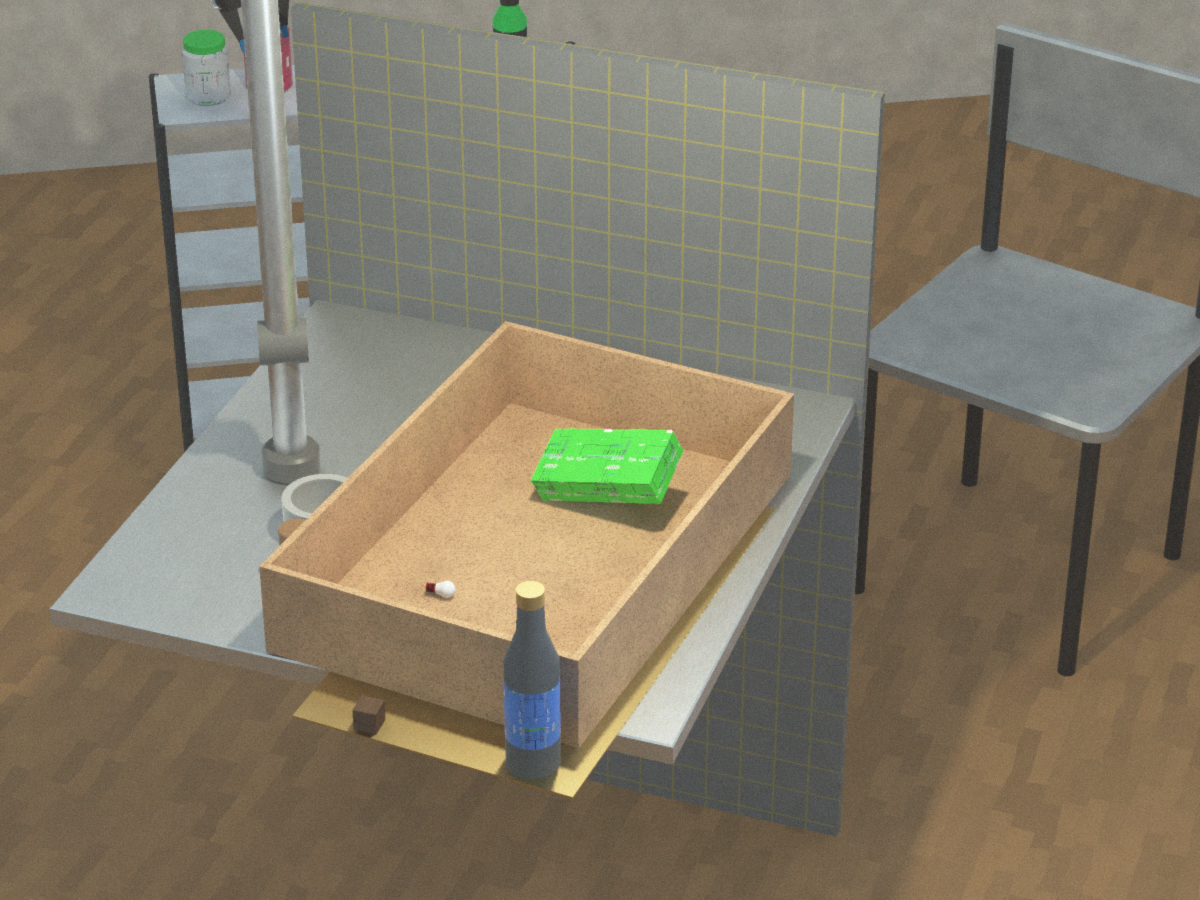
1. hey which is further back, the bottle at (531,690) or pixel (466,408)
(A) pixel (466,408)
(B) the bottle at (531,690)
A
2. Depth to the cube at (369,714), please.
(A) 2.0 metres
(B) 5.0 metres
(C) 8.0 metres
(D) 3.2 metres
D
3. How far back from the lens is the box at (607,465)?
(A) 7.4 metres
(B) 1.6 metres
(C) 3.5 metres
C
